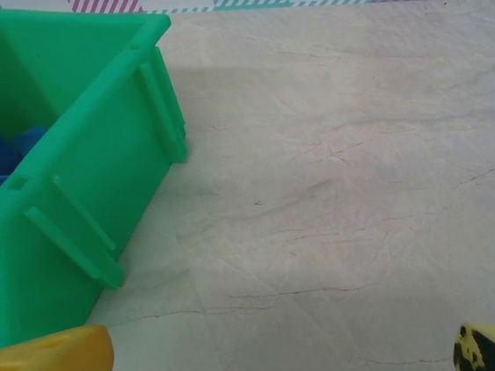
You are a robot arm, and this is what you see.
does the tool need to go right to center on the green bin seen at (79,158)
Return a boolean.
false
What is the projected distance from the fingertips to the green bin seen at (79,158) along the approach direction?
About 0.066 meters.
